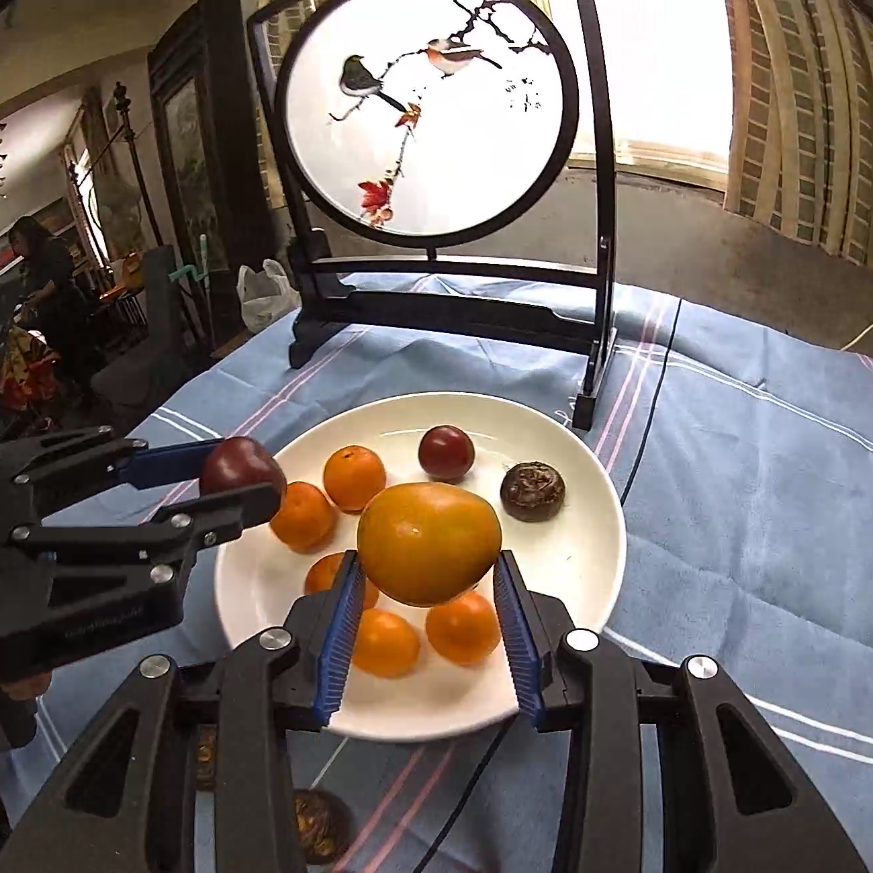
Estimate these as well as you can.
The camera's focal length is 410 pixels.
For the dark brown fruit near (x=534, y=489) and the large orange fruit near (x=429, y=540) to be equally far from the camera by moving only the large orange fruit near (x=429, y=540), should the large orange fruit near (x=429, y=540) go away from the camera or toward the camera? away from the camera
If I pad the canvas so the white plate near (x=571, y=556) ends up centred, which side needs no padding, right or left? left
